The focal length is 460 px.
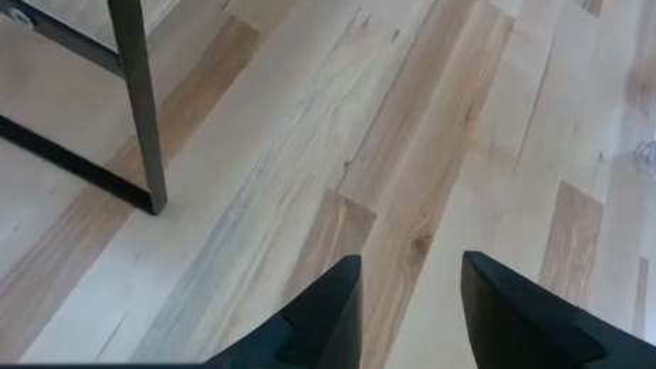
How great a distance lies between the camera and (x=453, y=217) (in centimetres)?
33.5

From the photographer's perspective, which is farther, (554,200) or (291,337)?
(554,200)

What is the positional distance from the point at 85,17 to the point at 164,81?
0.17 metres

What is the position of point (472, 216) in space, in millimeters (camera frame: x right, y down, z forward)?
(109, 24, 341)

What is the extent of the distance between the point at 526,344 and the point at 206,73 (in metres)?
0.30

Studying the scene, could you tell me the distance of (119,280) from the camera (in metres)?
0.26

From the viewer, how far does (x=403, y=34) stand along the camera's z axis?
0.39 meters

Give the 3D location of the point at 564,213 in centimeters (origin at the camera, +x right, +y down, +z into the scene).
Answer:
(19.7, 2.4, 36.6)

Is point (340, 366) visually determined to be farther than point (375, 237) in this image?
No

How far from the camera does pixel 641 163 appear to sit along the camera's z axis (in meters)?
0.41

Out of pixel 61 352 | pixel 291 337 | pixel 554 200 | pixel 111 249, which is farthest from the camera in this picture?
pixel 554 200

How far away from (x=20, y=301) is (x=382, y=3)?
337 mm

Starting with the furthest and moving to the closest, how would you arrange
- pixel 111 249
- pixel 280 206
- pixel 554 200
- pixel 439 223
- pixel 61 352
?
pixel 554 200 → pixel 439 223 → pixel 280 206 → pixel 111 249 → pixel 61 352

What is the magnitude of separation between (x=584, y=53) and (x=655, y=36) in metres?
0.14

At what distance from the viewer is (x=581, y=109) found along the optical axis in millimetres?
421

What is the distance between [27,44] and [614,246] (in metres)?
0.45

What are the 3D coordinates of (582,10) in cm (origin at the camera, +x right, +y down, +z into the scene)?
(28.1, -19.2, 48.5)

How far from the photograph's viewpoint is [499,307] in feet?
0.26

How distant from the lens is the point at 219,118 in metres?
0.32

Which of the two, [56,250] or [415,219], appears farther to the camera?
[415,219]

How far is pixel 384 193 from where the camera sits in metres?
0.33

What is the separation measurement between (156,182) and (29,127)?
0.319ft

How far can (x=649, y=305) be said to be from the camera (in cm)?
35.2
